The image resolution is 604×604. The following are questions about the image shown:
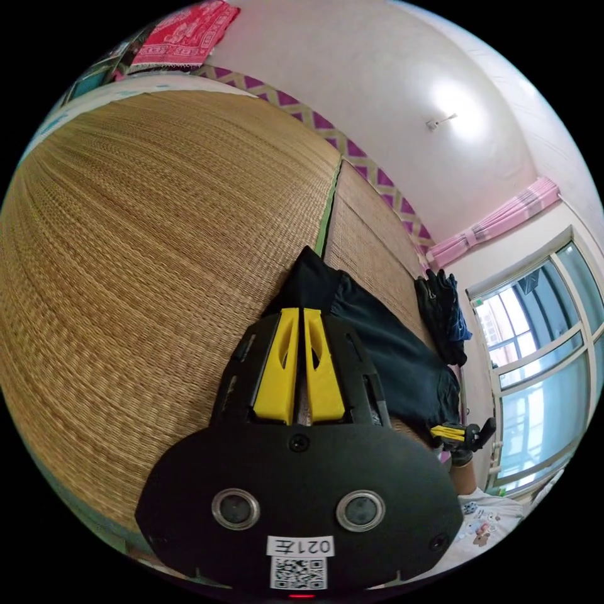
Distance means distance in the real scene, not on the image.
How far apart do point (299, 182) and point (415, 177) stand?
183.4cm

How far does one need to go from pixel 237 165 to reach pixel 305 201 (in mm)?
187

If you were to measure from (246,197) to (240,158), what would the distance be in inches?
6.14

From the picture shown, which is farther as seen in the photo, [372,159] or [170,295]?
[372,159]

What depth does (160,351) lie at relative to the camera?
0.13 metres

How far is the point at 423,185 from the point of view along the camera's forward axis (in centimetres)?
140.5

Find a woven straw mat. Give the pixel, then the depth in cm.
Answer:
(157, 251), 15.4 cm

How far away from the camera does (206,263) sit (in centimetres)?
19.1

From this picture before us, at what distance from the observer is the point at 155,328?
0.13m

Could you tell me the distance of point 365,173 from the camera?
148.3cm

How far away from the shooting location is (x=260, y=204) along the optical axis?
0.29 meters

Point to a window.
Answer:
(535, 352)

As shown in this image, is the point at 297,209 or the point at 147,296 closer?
the point at 147,296

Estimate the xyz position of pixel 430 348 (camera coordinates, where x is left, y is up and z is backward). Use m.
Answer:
(-0.545, -0.179, -0.645)

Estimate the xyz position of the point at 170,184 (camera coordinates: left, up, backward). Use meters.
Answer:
(0.208, 0.189, -0.184)

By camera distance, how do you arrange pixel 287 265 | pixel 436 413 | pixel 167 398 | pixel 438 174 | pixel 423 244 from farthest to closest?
pixel 423 244
pixel 438 174
pixel 436 413
pixel 287 265
pixel 167 398

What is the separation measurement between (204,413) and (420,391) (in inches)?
21.52

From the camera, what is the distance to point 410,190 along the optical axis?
1.50m

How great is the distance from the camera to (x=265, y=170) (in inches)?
13.77

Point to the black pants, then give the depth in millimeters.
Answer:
(384,352), 365 millimeters
